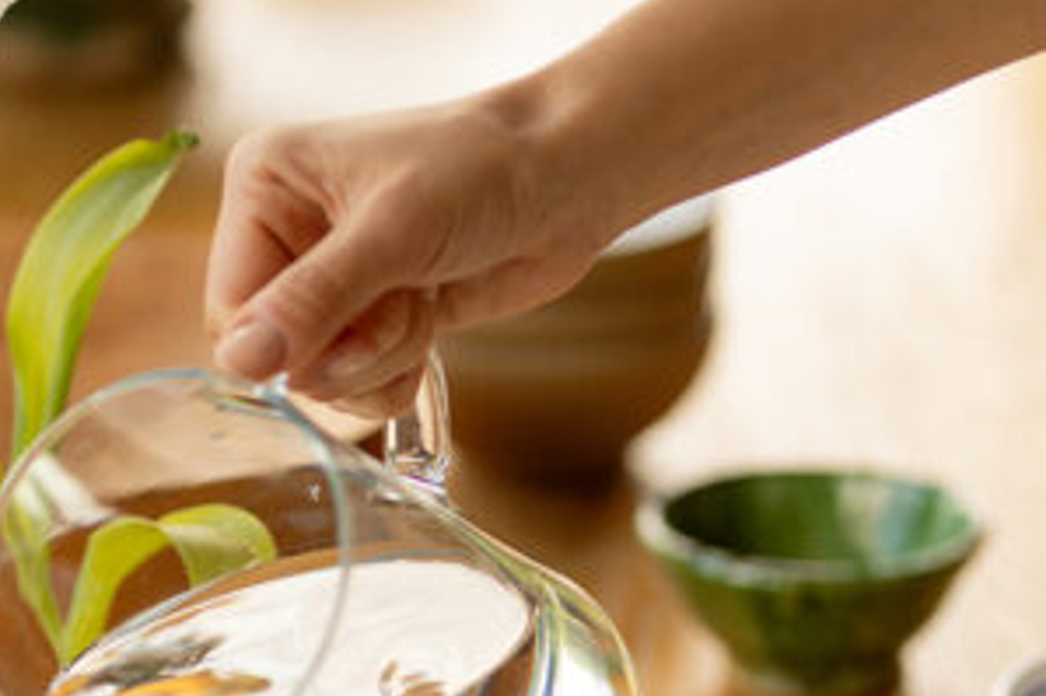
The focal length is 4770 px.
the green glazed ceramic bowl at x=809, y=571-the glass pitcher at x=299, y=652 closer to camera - The glass pitcher.
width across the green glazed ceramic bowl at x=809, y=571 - 11.1 cm.
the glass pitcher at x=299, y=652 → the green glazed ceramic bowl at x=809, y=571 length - 53.6 cm.
